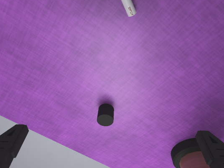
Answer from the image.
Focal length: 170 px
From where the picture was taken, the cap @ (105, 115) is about 27.1 centimeters away.
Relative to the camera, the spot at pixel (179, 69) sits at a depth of 24.8 centimeters.
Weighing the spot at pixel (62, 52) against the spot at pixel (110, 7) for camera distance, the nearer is the spot at pixel (110, 7).
